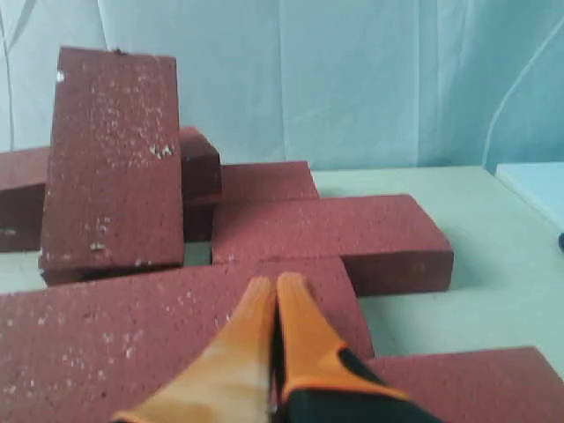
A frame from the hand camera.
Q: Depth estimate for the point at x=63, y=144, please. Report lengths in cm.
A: 40.9 cm
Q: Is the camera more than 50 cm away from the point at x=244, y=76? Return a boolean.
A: true
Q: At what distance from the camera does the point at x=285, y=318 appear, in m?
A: 0.092 m
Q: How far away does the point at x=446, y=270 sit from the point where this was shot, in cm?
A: 42.4 cm
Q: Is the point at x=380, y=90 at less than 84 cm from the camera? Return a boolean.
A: true
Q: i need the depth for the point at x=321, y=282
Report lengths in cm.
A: 37.0 cm
